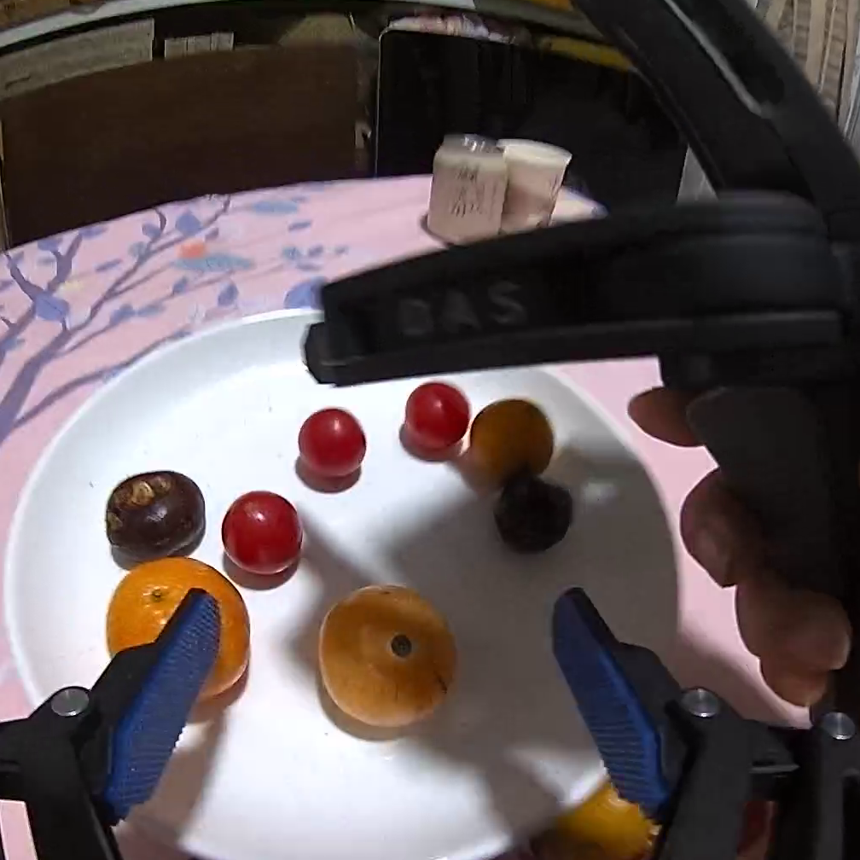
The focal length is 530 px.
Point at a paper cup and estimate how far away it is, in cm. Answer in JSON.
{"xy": [537, 167], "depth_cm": 39.8}
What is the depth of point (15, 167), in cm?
80.8
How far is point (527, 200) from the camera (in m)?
0.42
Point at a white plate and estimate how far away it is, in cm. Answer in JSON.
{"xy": [271, 787], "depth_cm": 13.7}
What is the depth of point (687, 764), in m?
0.06
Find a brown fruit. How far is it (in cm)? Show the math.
Pixel: (385, 653)
Opposite edges: (318, 656), (456, 656)
Apparent span = 456 - 318 = 138 px
True span ≈ 4.1 cm
Distance = focal length × true span / apparent span = 530 × 4.1 / 138 = 15.7 cm
